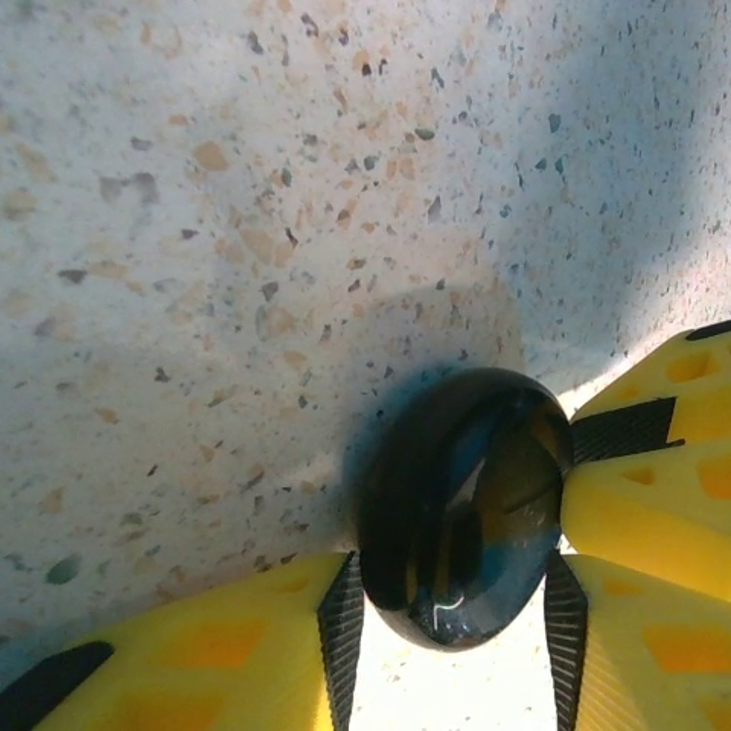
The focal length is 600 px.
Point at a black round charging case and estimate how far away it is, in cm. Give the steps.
Position in the image: (462, 474)
Edge pixels: (436, 644), (488, 369)
Apparent span = sqrt((488 - 436)**2 + (644 - 369)**2) = 280 px
Actual span ~ 4.5 cm
Distance from the camera = focal length * actual span / apparent span = 600 * 4.5 / 280 = 9.6 cm
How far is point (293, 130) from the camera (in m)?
0.076
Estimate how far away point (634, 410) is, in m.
0.116
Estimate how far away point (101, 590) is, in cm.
7.0
